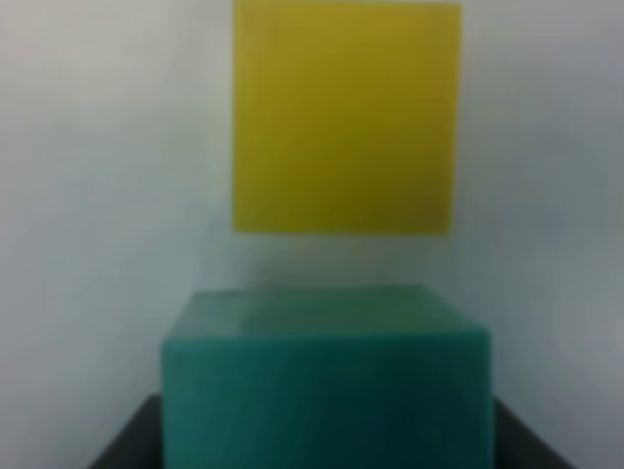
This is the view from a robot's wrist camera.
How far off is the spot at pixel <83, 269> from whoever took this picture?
Approx. 0.16 m.
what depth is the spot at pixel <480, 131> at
Approx. 0.17 m.
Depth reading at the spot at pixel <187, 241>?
Approx. 0.16 m.
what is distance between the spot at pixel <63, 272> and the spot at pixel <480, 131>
Approx. 0.10 m.
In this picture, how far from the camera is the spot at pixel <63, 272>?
Approx. 0.16 m.
